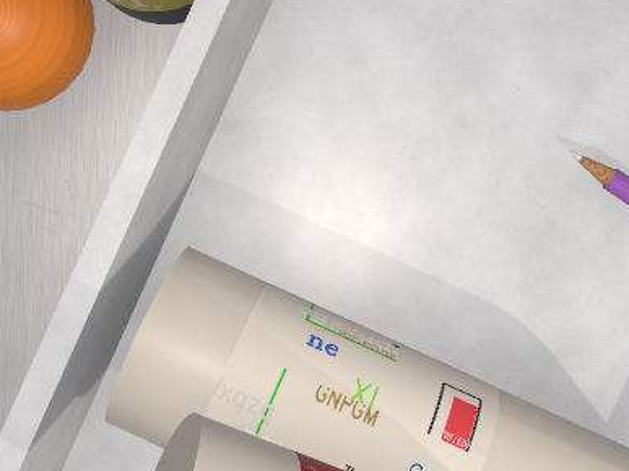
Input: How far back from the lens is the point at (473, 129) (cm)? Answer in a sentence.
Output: The camera is 53.9 cm from the point at (473, 129).
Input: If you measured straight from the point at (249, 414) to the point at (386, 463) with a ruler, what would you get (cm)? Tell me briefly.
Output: About 6.0 cm apart.
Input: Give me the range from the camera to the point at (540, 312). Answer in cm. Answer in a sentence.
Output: It's 54.2 cm away.
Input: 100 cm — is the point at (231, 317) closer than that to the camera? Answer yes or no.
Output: yes
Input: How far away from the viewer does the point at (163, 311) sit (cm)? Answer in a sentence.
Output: It's about 46.3 cm away.
